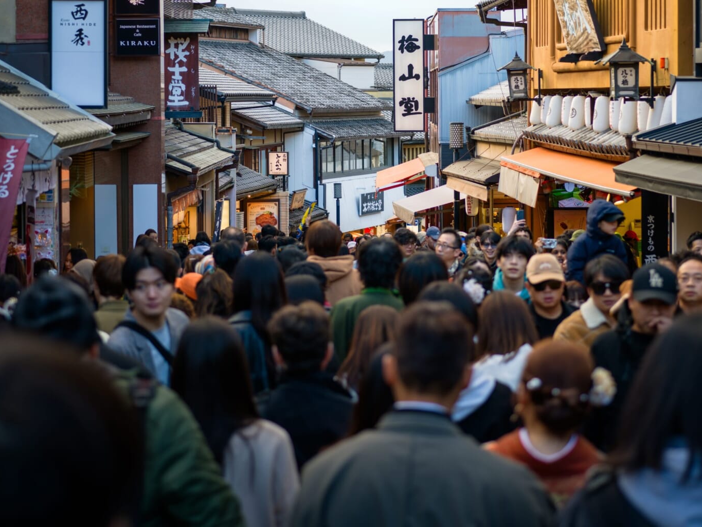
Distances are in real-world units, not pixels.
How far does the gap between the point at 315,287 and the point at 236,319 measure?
29.4 inches

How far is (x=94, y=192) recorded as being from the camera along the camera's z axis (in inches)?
869

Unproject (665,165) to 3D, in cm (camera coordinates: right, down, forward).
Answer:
(410, -128, 1352)

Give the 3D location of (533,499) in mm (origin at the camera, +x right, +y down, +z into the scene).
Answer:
(514, 666, 2936)

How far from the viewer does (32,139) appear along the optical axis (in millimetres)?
13536

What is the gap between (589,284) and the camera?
21.7 ft

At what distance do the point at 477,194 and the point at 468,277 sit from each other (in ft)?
66.3

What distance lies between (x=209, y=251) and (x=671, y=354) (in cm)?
1041

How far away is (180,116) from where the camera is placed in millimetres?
24055

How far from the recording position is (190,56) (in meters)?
24.3

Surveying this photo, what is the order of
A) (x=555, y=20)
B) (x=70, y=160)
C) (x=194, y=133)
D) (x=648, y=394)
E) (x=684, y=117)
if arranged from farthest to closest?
1. (x=194, y=133)
2. (x=555, y=20)
3. (x=70, y=160)
4. (x=684, y=117)
5. (x=648, y=394)

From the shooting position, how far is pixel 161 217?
22.7 meters

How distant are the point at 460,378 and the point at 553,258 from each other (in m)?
3.87

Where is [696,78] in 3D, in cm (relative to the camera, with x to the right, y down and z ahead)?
(498, -267, 1492)

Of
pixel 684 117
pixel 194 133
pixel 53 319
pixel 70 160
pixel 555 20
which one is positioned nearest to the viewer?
pixel 53 319

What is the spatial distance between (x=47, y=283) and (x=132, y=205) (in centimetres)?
1939

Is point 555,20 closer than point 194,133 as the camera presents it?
Yes

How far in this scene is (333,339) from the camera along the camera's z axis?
6.72 m

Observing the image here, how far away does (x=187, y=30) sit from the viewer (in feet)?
78.0

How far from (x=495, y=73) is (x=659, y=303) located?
3413cm

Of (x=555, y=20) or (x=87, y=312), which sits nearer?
(x=87, y=312)

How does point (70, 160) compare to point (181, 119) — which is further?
point (181, 119)

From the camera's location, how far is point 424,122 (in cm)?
3744
